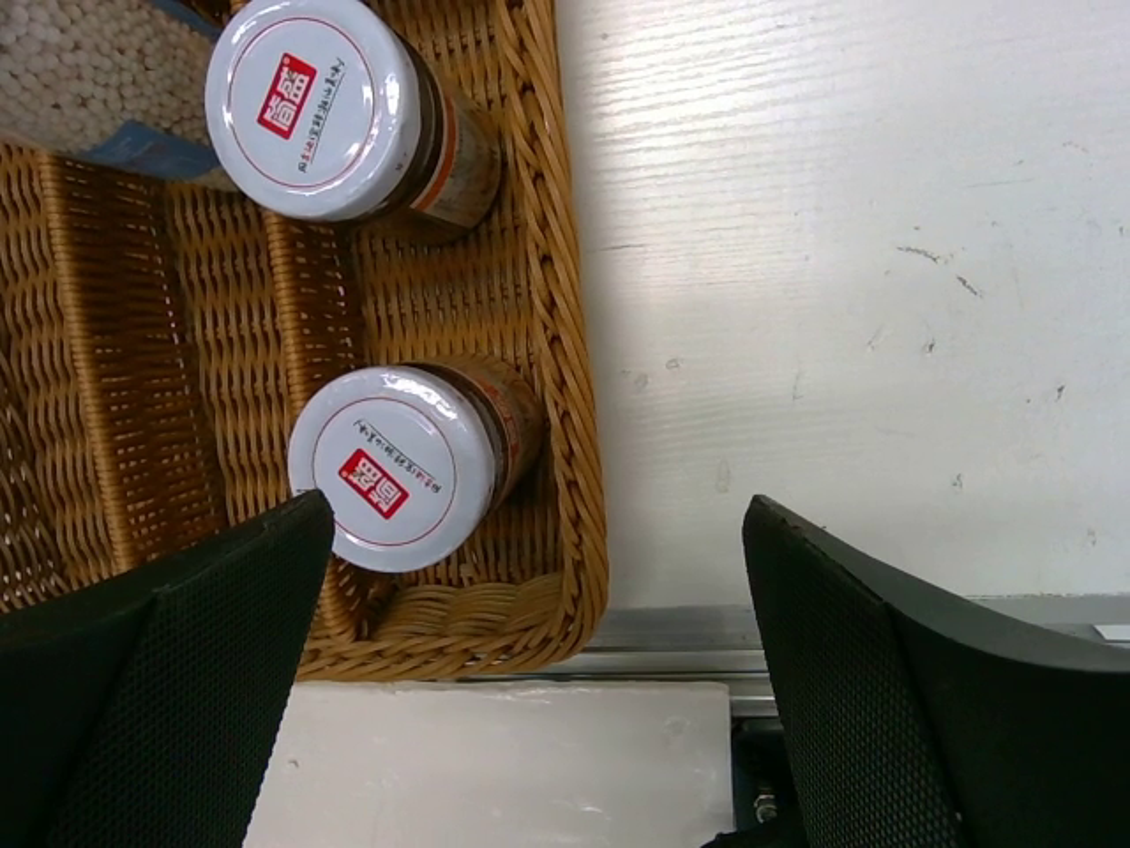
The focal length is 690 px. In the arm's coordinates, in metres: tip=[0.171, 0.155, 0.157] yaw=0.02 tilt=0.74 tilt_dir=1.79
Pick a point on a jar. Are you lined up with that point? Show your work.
Jar: at (336, 124)
Going straight down, the gripper lands at: (593, 442)
Error right in the image ≈ -0.066 m
Error up in the image ≈ 0.093 m
Image right, in the arm's axes = (cos(yaw), sin(yaw)) = (cos(0.02), sin(0.02)) = (1.000, 0.020)
Image up, in the arm's axes = (-sin(yaw), cos(yaw)) = (-0.020, 1.000)
Move = error right × image right + error up × image up = -0.066 × (1.000, 0.020) + 0.093 × (-0.020, 1.000) = (-0.068, 0.092) m
Goal = tip + move = (0.171, 0.155) + (-0.068, 0.092) = (0.103, 0.247) m
Distance to move = √((-0.068)² + 0.092²) = 0.114 m
Lined up (within 0.02 m)? 0.114 ≥ 0.02, so no
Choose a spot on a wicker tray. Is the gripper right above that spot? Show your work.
Wicker tray: at (179, 317)
Going straight down, the gripper lands at: (593, 442)
Error right in the image ≈ -0.193 m
Error up in the image ≈ 0.041 m
Image right, in the arm's axes = (cos(yaw), sin(yaw)) = (cos(0.02), sin(0.02)) = (1.000, 0.020)
Image up, in the arm's axes = (-sin(yaw), cos(yaw)) = (-0.020, 1.000)
Move = error right × image right + error up × image up = -0.193 × (1.000, 0.020) + 0.041 × (-0.020, 1.000) = (-0.194, 0.037) m
Goal = tip + move = (0.171, 0.155) + (-0.194, 0.037) = (-0.023, 0.192) m
Distance to move = √((-0.194)² + 0.037²) = 0.197 m
Lined up (within 0.02 m)? 0.197 ≥ 0.02, so no
